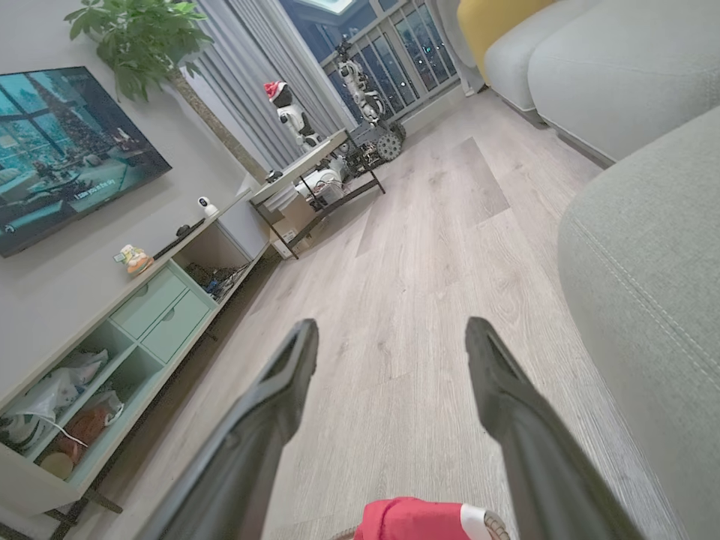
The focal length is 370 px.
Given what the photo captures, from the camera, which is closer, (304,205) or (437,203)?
(437,203)

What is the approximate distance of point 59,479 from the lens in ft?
4.172

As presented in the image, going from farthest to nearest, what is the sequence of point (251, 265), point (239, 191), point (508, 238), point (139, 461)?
point (239, 191) → point (251, 265) → point (139, 461) → point (508, 238)

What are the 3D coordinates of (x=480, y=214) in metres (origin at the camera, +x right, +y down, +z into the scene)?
(0.434, -0.201, 1.323)

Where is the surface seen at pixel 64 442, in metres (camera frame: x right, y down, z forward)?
(-1.042, 0.609, 1.370)

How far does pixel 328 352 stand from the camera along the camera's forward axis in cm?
122.6

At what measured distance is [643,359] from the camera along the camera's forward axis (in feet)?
0.821

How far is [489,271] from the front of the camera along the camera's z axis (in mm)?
1018

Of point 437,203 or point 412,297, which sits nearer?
point 412,297

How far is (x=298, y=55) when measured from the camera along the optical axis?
129.97 inches

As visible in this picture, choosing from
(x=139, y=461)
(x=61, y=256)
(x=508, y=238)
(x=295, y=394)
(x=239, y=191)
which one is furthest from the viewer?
(x=239, y=191)

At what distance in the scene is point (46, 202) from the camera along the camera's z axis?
1.750m

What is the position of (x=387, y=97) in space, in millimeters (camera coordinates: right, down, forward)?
(258, -1606, 3478)

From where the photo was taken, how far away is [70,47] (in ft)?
7.781

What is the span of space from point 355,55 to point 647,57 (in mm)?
3188

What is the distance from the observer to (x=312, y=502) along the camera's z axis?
780mm

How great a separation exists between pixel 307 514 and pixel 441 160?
6.107 ft

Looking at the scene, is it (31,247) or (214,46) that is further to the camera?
(214,46)

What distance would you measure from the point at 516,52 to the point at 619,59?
0.957m

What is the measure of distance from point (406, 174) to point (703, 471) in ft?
7.564

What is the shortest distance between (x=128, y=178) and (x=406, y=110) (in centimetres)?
241.0

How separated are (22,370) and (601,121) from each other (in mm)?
2062

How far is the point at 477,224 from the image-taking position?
4.175 ft
